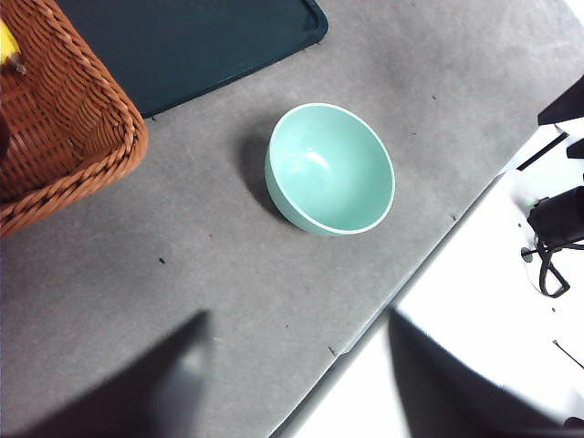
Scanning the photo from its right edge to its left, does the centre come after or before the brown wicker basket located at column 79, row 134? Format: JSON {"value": "before"}
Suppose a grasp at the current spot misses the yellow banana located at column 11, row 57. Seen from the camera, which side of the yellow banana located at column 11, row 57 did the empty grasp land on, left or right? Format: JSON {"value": "right"}
